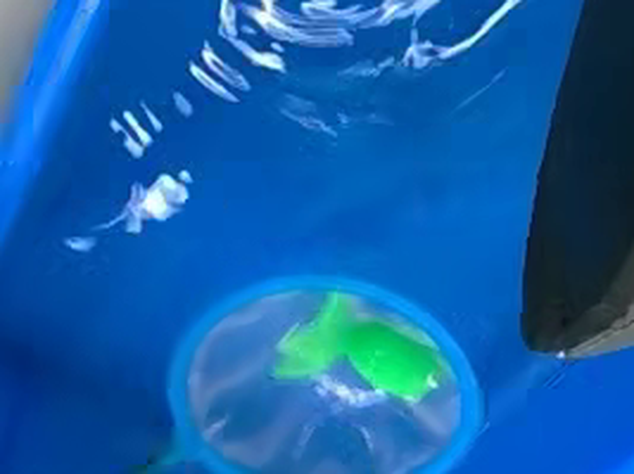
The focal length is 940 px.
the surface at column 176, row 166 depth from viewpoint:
245 millimetres
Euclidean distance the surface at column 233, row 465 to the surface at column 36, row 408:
70 millimetres
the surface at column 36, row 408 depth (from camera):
297 millimetres
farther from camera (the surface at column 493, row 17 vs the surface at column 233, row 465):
the surface at column 233, row 465
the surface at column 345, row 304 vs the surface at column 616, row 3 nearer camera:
the surface at column 616, row 3
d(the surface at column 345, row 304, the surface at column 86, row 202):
77 millimetres
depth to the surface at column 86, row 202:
256 millimetres
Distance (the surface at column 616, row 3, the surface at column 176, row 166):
184 millimetres
